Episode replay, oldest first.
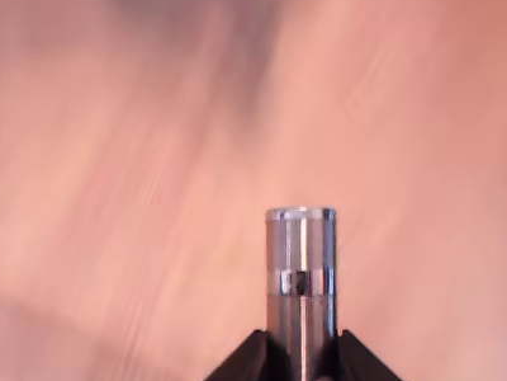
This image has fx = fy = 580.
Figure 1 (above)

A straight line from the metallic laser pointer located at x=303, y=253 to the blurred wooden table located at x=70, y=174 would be seven inches long.
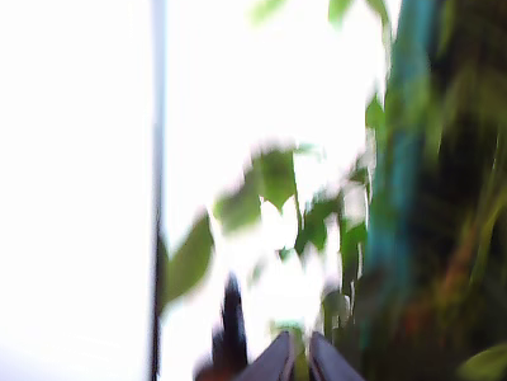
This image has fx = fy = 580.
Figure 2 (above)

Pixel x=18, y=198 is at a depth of thirteen inches.
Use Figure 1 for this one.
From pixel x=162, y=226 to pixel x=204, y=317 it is two inches.
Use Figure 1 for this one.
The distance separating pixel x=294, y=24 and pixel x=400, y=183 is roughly four inches.
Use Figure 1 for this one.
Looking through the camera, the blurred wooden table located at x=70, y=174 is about ten inches away.
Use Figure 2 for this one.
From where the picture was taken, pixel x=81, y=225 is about thirteen inches away.
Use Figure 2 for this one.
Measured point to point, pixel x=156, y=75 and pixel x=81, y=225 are four inches apart.
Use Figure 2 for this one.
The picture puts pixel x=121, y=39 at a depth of twelve inches.
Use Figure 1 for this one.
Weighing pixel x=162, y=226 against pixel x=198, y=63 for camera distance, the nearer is pixel x=162, y=226.
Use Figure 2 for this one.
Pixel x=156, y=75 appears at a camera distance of thirteen inches.
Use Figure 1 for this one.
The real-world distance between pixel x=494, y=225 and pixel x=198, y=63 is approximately seven inches.
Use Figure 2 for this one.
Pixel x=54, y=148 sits twelve inches from the camera.
